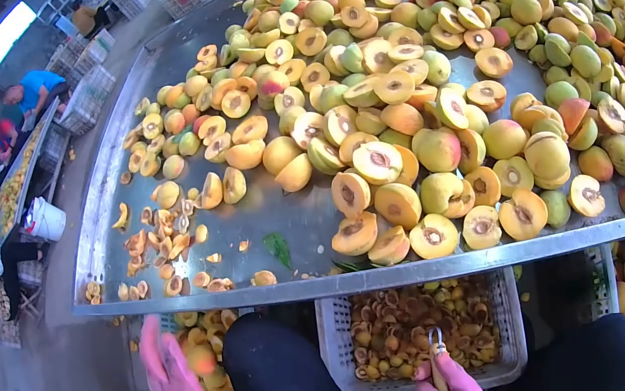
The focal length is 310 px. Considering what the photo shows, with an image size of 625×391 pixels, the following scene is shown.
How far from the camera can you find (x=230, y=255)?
20.86 inches

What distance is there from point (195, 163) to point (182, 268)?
0.235 m

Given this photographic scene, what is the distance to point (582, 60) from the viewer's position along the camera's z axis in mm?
358

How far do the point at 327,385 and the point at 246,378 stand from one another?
139 millimetres

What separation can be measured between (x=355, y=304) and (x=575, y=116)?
0.604 metres

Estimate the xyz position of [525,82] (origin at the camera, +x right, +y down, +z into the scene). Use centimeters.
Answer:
(40.1, -24.0, 47.8)

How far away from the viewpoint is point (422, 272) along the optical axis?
0.346 meters

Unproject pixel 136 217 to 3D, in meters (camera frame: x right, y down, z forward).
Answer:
(-0.449, 0.040, 0.699)

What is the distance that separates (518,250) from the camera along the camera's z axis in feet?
1.015

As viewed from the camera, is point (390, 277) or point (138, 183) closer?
point (390, 277)

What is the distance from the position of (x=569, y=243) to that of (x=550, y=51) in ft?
1.207

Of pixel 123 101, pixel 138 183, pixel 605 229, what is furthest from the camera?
pixel 123 101

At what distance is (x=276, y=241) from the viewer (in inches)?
19.16

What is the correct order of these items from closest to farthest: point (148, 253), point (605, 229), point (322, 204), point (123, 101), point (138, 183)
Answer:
point (605, 229)
point (322, 204)
point (148, 253)
point (138, 183)
point (123, 101)

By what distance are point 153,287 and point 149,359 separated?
0.279m

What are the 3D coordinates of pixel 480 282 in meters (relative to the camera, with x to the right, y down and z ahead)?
(0.364, 0.187, 0.589)

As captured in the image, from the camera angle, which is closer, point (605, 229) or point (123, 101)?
point (605, 229)

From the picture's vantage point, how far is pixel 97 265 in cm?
70.4

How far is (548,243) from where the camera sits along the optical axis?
298 mm

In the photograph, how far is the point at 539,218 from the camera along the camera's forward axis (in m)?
0.327

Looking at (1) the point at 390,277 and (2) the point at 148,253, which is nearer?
(1) the point at 390,277

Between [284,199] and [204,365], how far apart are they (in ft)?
1.109

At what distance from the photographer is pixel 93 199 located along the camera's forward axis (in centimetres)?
78.7
